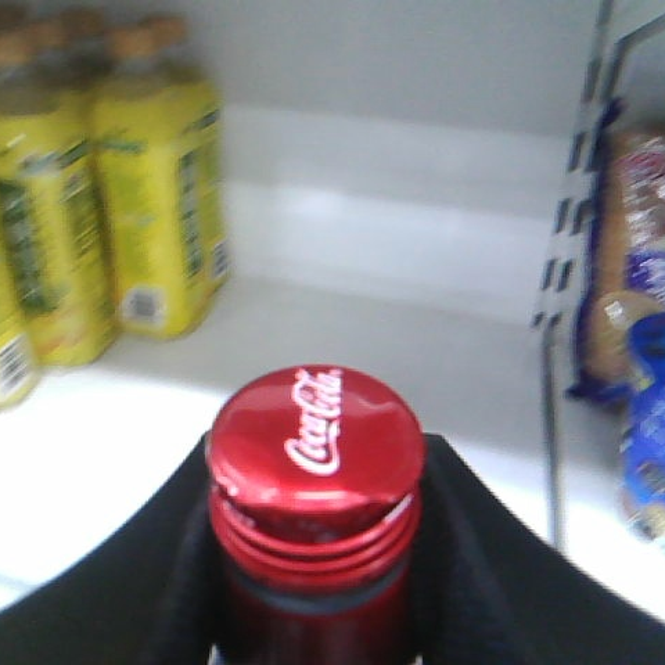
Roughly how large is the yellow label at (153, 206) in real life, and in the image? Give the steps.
Physical size: about 16.6 cm
Edges: (141, 98), (168, 335)
Apparent size = sqrt((168 - 141)^2 + (335 - 98)^2) = 239 px
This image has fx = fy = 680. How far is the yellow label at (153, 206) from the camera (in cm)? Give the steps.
Depth = focal length * physical size / apparent size = 680 * 16.6 / 239 = 47.2 cm
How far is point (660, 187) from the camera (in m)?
0.408
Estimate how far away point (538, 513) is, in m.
0.374
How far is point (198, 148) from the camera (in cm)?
49.3
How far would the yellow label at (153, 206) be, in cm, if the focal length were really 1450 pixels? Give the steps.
Depth = focal length * physical size / apparent size = 1450 * 16.6 / 239 = 100.7 cm
